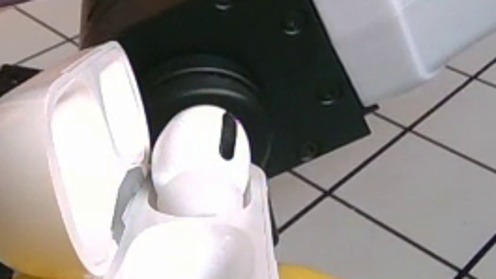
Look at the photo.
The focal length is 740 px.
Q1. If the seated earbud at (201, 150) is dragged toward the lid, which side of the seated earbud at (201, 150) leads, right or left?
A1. left

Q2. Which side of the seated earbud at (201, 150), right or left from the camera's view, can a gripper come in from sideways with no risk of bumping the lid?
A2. right

